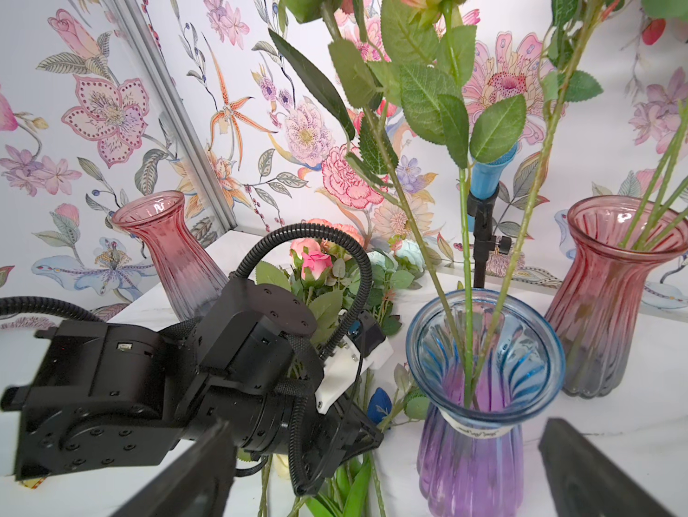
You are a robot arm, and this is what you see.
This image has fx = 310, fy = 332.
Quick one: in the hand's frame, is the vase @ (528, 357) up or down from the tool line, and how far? down: 0.063m
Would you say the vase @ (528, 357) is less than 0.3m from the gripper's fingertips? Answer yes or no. yes
